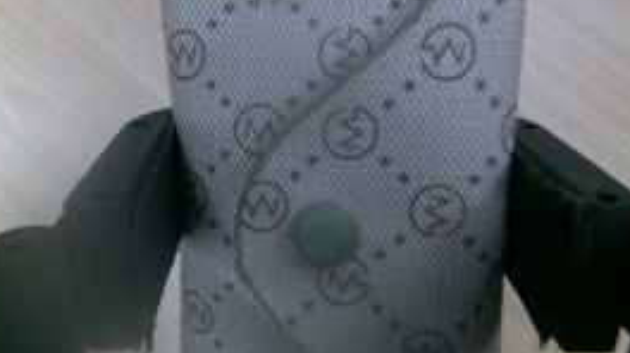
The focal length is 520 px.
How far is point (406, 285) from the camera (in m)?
0.081
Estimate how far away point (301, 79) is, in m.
0.080
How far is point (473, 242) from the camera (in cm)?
8.0
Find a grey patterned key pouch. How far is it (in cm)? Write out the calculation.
Pixel: (347, 58)
Endpoints: (184, 158), (509, 158)
Size in the image = 509 - 184 = 325 px
True size ~ 5.1 cm
Distance = focal length * true size / size in the image = 520 * 5.1 / 325 = 8.2 cm
